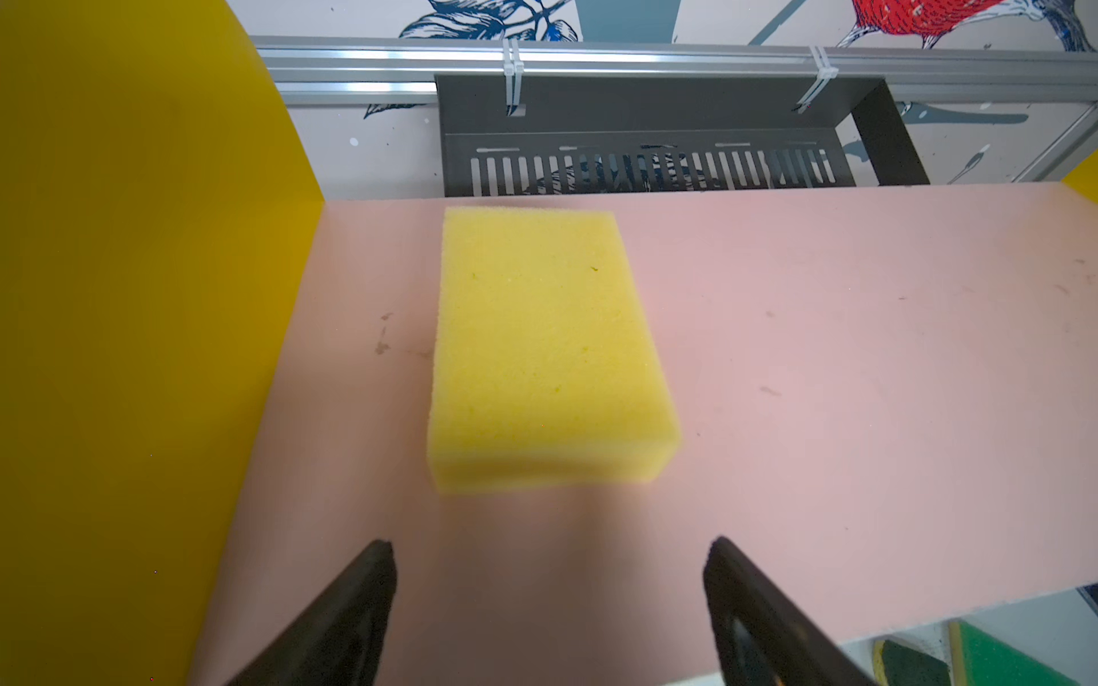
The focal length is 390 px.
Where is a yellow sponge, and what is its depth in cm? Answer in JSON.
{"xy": [551, 398], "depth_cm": 11.1}
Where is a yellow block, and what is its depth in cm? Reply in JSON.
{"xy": [162, 198], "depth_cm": 9.5}
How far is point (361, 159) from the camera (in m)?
0.39
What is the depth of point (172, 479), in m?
0.09
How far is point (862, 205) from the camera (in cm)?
23.3
